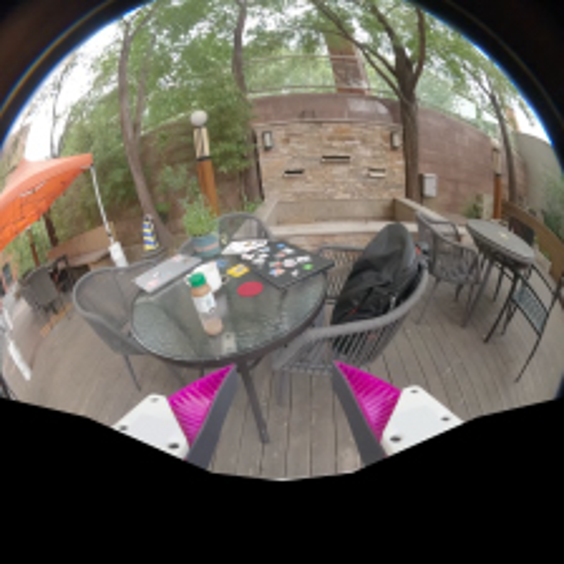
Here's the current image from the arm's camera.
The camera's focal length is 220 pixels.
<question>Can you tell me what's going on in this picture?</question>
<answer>It shows an outdoor patio with a wooden deck, where a glass-topped table holds a bottle, a potted plant and other items, surrounded by chairs, trees and a wall, with a gripper's two magenta fingers in the foreground.</answer>
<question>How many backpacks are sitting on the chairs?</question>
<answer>There is one backpack.</answer>
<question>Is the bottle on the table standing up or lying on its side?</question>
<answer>The bottle is standing upright.</answer>
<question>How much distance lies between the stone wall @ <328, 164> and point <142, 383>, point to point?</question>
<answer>3.76 meters.</answer>
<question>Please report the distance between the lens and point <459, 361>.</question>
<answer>1.03 meters.</answer>
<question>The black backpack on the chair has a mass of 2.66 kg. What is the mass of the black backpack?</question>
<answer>2.66 kg</answer>
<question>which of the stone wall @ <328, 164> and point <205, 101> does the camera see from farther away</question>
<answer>The stone wall @ <328, 164>.</answer>
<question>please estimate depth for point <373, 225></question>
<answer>2.11 meters.</answer>
